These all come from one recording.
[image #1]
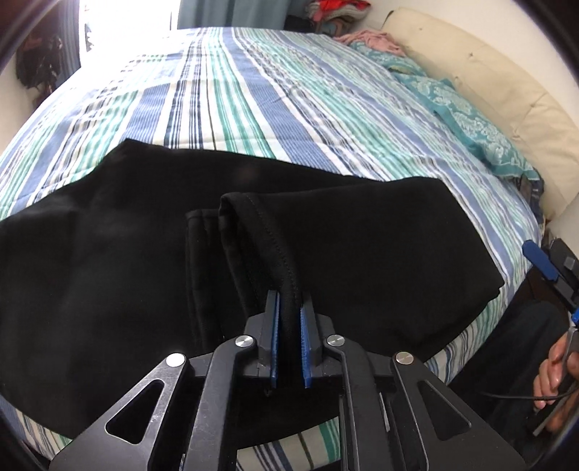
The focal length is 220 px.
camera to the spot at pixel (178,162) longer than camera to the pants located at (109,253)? Yes.
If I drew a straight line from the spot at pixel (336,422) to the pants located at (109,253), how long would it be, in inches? 7.9
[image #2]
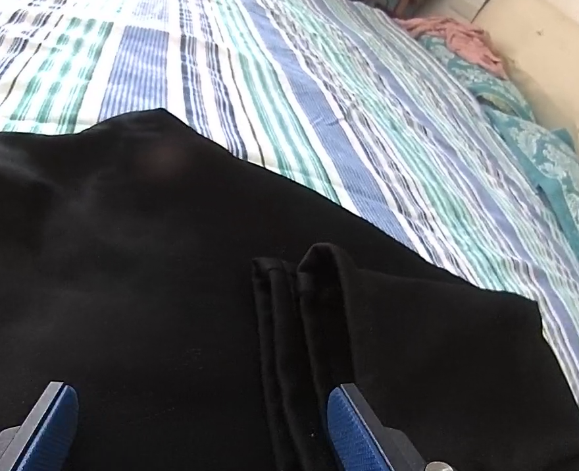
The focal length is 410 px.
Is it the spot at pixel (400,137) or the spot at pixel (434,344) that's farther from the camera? spot at pixel (400,137)
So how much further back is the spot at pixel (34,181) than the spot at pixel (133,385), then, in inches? 1.7
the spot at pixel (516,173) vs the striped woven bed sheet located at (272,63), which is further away spot at pixel (516,173)
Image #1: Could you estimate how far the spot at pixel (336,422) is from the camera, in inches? 4.3
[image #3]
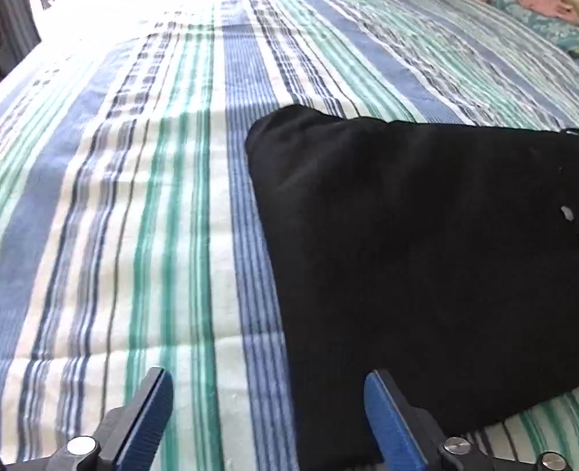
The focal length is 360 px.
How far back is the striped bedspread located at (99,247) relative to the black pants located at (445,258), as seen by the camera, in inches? 1.5
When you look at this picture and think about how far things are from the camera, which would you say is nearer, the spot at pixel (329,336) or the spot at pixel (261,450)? spot at pixel (261,450)
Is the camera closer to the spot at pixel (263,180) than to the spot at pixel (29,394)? No.
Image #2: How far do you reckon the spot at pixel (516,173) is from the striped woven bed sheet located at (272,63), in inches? 25.5
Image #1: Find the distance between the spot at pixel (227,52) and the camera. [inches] 20.4
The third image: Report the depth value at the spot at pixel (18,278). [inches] 8.4
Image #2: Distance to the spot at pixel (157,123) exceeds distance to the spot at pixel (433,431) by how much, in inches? 1.6
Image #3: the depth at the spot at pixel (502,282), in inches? 7.2
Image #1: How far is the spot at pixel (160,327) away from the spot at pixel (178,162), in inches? 5.3
